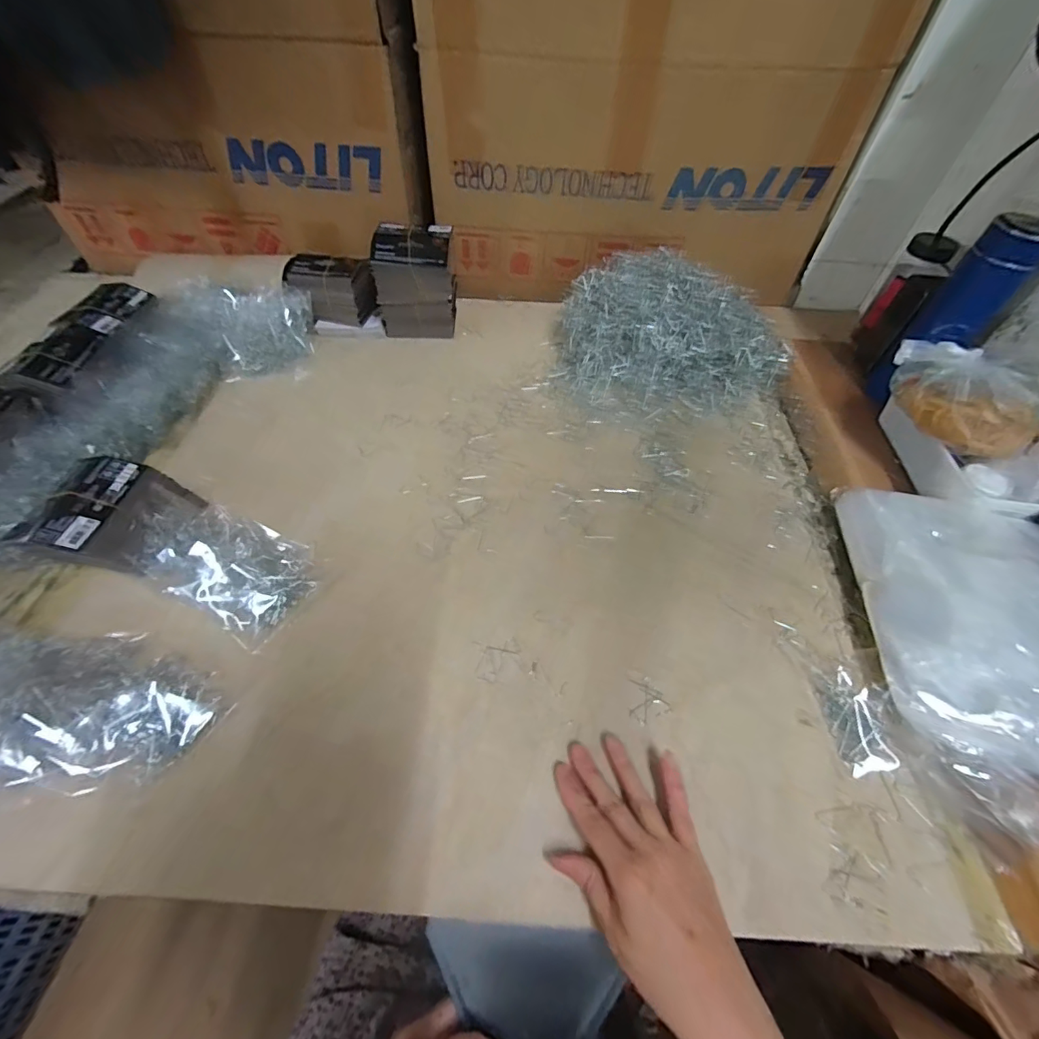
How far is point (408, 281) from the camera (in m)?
0.629
